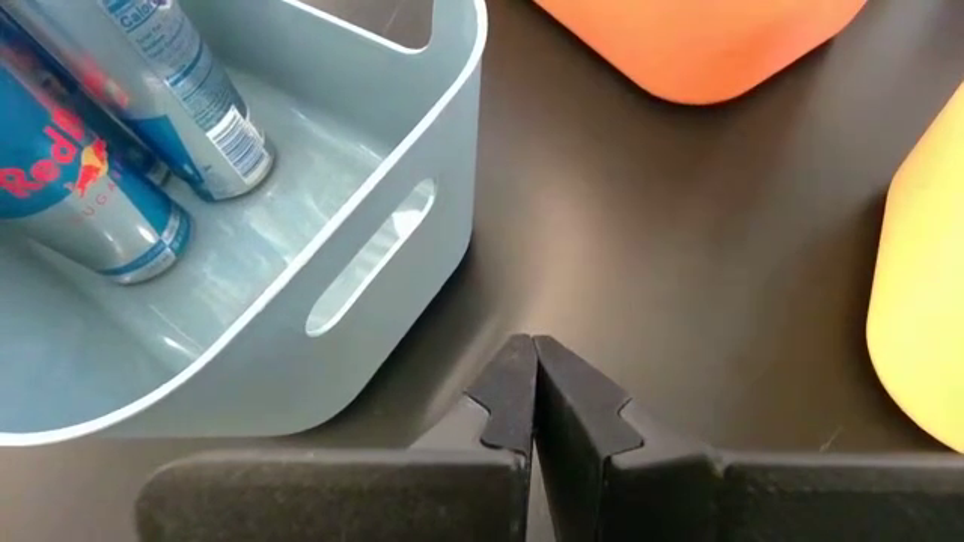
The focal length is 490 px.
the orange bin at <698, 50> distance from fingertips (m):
0.223
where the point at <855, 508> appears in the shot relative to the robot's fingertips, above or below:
below
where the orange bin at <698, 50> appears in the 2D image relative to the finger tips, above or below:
above
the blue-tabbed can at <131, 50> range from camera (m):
0.207
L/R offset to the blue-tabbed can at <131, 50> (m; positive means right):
-0.163
